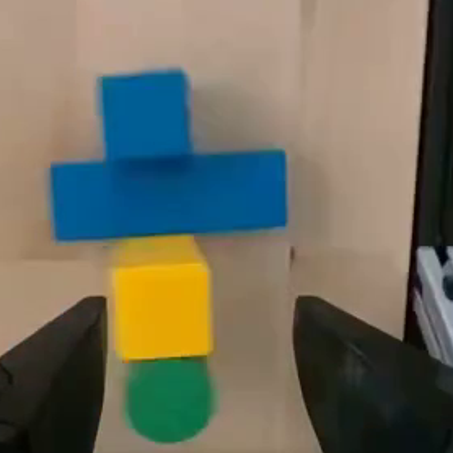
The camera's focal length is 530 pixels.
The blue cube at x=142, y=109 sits 0.179 meters from the camera.
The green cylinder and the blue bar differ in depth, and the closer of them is the green cylinder.
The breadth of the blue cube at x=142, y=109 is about 0.030 meters.
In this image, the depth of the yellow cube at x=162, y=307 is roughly 0.153 meters.
